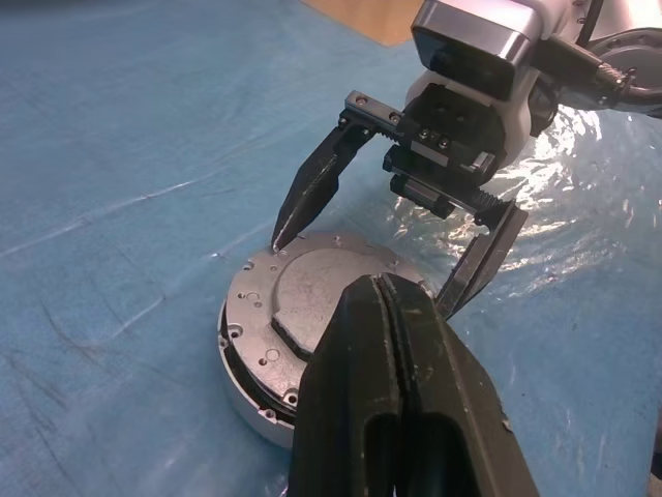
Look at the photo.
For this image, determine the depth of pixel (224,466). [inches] Roughly 6.5in.
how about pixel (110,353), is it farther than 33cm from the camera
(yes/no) No.
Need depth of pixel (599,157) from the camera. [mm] Roughly 408mm.
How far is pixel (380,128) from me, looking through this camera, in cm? Roughly 19.5cm.
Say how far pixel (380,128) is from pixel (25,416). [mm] Roughly 196mm.
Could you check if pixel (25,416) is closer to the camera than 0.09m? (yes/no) No.
